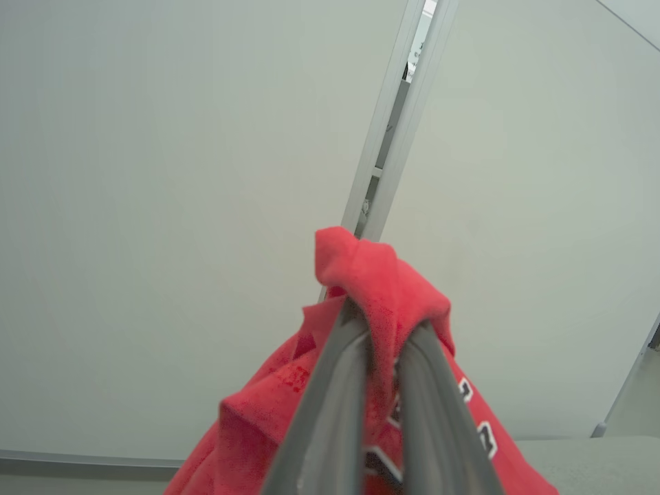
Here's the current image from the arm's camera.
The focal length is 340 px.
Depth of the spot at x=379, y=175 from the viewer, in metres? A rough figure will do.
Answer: 0.64 metres
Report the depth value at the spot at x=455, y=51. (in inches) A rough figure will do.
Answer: 23 inches
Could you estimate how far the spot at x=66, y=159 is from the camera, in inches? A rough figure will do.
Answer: 21 inches
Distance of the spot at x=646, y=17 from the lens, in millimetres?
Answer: 599 millimetres
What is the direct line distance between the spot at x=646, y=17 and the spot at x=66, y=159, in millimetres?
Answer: 1114 millimetres
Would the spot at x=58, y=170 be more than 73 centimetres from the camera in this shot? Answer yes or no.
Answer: no
